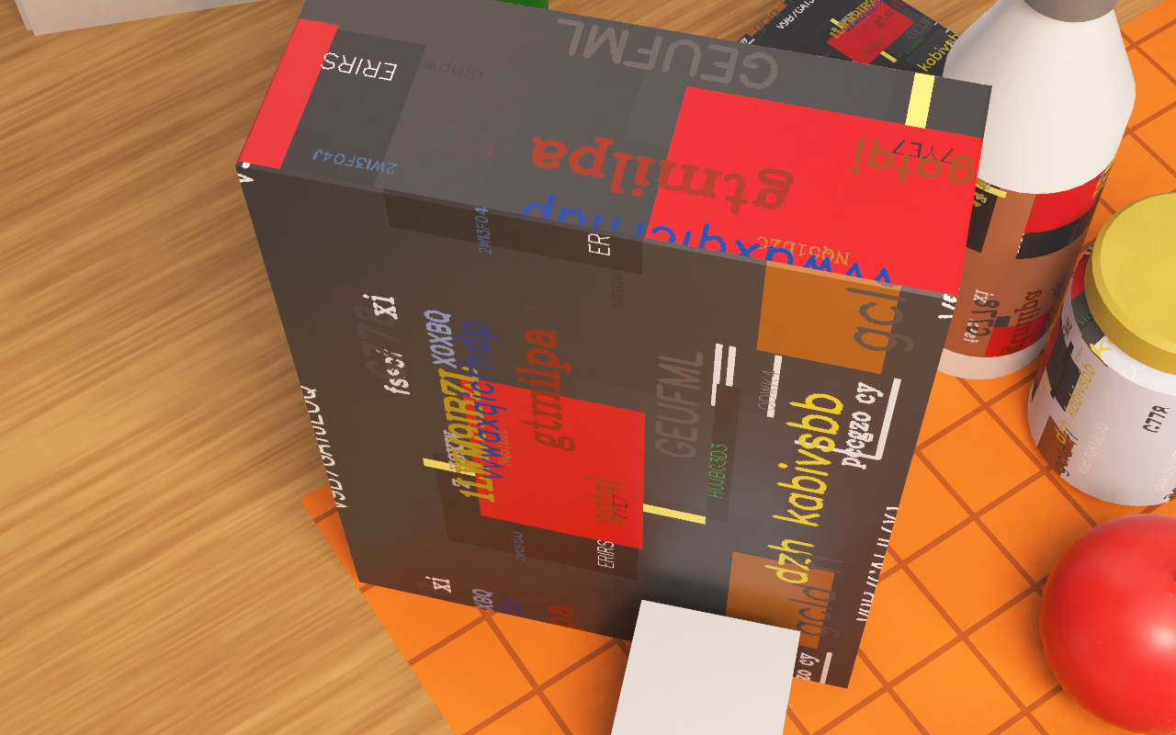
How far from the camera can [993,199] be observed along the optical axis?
1.836 feet

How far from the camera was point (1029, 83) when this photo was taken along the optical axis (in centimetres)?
52.5

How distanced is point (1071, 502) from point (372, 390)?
10.23 inches

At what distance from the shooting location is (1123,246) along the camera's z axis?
0.555 meters

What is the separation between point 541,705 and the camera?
23.07 inches

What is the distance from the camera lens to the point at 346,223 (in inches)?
16.72

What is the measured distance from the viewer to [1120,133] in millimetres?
546

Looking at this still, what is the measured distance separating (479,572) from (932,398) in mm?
177

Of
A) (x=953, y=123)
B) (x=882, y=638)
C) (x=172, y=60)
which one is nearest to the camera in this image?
(x=953, y=123)

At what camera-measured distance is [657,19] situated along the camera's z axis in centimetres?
73.6

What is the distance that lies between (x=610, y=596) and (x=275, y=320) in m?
0.177

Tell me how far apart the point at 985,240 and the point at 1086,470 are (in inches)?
3.49

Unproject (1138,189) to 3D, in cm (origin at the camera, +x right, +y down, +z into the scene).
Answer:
(20.7, -6.7, 68.8)

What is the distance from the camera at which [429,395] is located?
48.6cm

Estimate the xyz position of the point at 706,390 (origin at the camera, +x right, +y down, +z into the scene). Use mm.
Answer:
(29, 6, 450)

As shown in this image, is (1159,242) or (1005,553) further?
(1005,553)

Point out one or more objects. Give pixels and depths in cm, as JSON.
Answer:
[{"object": "box", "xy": [611, 307], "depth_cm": 42.8}]
